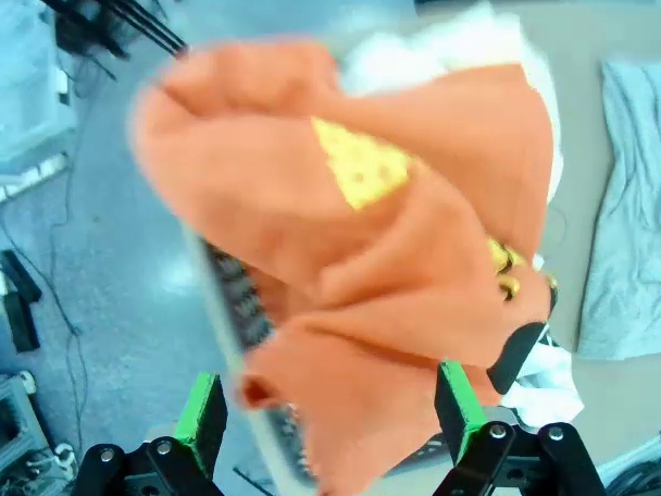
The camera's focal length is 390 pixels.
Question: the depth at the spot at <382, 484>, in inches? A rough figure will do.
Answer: 16

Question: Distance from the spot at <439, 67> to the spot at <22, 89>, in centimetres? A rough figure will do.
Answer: 183

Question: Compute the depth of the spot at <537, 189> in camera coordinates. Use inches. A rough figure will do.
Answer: 8

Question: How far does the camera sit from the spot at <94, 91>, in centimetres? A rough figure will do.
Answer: 124

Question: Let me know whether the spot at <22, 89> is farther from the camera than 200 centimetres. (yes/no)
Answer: no

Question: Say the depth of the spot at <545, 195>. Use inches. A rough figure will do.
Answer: 8

